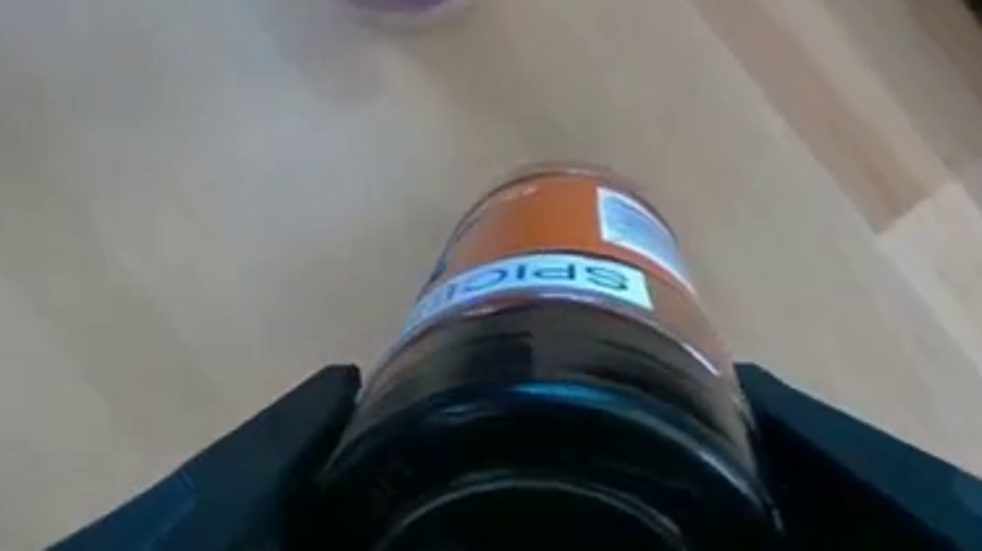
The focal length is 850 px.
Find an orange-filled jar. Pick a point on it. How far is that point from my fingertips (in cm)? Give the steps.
Where the fingertips would meet: pixel (543, 401), depth ~ 10.9 cm
Orange-filled jar: pixel (536, 549), depth ~ 6.8 cm
Forward = object depth - fingertip depth = 6.8 - 10.9 = -4.1 cm
Right of the fingertips ~ -0.4 cm
Down from the fingertips ~ 0.5 cm
Distance = sqrt(forward**2 + right**2 + down**2) = sqrt((-4.1)**2 + (-0.4)**2 + 0.5**2) = 4.1 cm
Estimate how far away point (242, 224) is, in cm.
19.0
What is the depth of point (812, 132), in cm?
22.2
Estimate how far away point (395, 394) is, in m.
0.076
